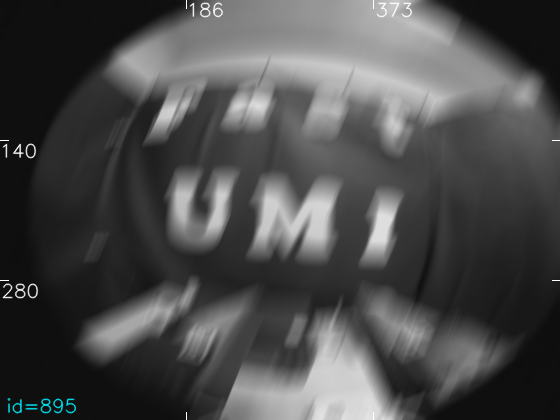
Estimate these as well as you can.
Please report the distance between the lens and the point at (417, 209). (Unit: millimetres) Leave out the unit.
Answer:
792
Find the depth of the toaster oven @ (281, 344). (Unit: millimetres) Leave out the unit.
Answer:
296
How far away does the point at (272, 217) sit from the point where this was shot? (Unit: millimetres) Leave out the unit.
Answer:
801
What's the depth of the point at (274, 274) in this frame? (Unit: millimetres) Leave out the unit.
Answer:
790
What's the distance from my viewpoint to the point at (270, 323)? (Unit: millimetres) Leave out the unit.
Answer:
380
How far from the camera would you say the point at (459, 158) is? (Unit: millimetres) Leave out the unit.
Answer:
636
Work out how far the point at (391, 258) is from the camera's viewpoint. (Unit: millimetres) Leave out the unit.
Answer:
785
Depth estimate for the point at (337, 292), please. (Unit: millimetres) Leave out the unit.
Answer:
779
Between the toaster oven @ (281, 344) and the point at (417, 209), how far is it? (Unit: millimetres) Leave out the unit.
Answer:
921
